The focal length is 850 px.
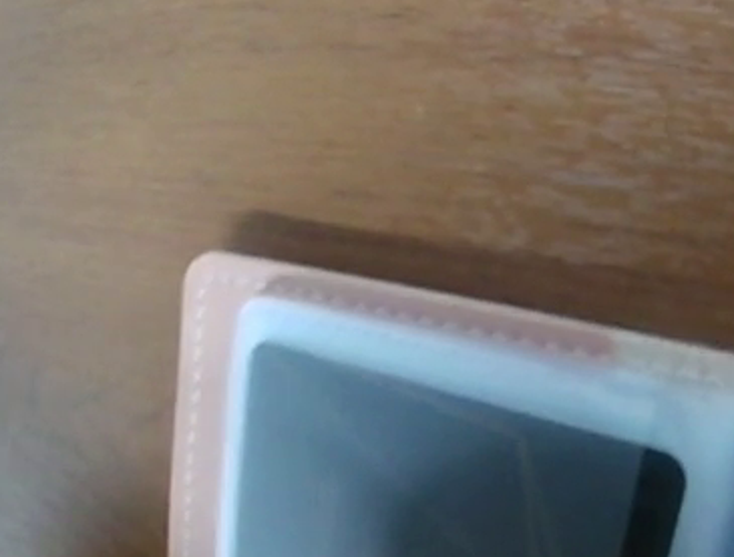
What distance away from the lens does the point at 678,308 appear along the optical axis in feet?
0.294

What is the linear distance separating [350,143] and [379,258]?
0.052ft

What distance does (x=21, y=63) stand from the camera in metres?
0.149

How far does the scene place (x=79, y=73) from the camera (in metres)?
0.139

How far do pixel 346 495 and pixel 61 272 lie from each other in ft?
0.225

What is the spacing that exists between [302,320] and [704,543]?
5.6 cm

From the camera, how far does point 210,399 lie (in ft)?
0.394

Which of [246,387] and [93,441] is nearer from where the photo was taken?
[246,387]

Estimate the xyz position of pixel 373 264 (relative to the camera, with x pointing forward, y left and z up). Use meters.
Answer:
(0.109, -0.001, 0.002)

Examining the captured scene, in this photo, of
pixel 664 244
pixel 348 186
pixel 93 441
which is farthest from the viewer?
pixel 93 441

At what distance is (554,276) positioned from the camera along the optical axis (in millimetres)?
97

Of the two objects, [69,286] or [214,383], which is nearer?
[214,383]

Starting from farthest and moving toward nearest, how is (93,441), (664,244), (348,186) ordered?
(93,441)
(348,186)
(664,244)

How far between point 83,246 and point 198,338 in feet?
0.104

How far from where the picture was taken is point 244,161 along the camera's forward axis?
120 mm

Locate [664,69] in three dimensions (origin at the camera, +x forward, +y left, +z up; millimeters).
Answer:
(90, -33, 24)

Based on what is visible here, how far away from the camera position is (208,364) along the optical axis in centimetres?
12.0

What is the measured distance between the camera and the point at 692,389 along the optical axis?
0.085m

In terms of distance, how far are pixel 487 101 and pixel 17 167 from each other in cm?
9.3

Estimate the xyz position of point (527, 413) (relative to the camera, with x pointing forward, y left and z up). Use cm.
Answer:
(9.3, -1.8, -1.5)

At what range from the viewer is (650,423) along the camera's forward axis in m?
0.086

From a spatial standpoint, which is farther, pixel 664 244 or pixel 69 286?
pixel 69 286
